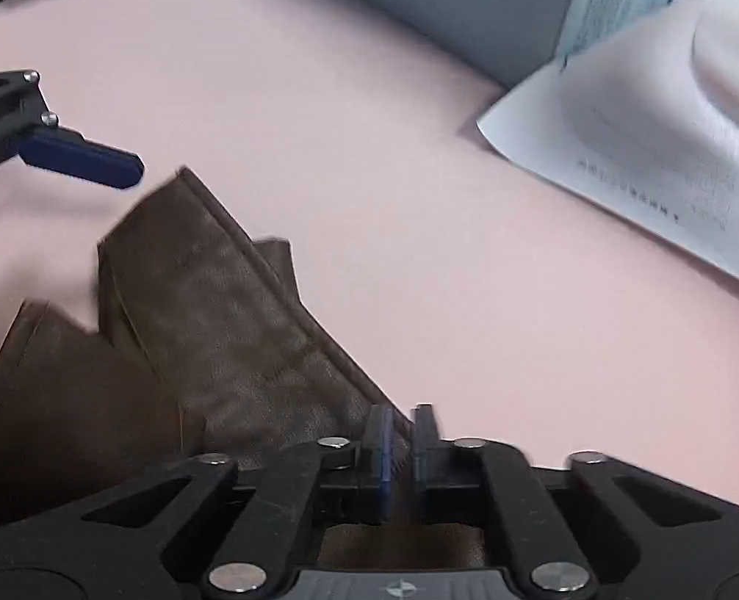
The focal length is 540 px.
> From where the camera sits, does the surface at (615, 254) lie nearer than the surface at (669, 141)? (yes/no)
Yes.
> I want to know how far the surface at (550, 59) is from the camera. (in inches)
13.2
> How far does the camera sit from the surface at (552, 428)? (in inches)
8.4
